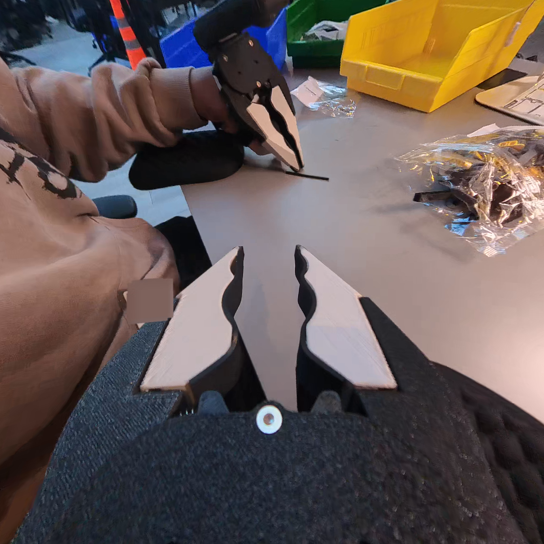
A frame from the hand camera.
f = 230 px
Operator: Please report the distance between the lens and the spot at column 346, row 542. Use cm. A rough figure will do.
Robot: 4 cm
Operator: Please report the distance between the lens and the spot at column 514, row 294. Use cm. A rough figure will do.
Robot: 20 cm
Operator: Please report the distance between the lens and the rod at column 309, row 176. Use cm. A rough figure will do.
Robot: 33 cm
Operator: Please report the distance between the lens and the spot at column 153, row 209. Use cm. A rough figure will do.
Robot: 140 cm
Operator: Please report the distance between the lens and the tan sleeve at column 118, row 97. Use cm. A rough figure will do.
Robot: 31 cm
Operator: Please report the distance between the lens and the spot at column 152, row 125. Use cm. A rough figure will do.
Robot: 33 cm
